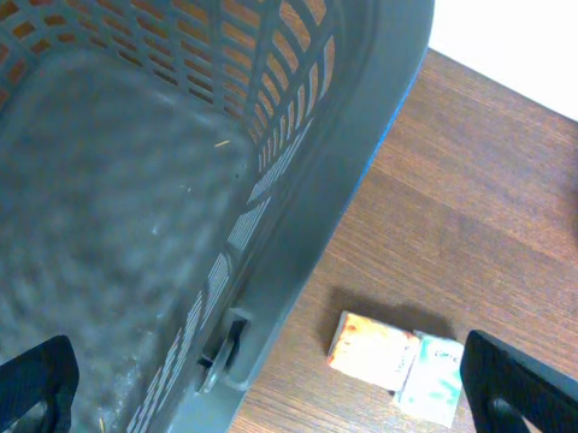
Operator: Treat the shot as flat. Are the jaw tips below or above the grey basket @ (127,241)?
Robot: Below
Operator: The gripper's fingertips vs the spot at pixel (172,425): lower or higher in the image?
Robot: Higher
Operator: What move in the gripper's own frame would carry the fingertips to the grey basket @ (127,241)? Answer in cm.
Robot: Left: 14cm, down: 11cm, forward: 25cm
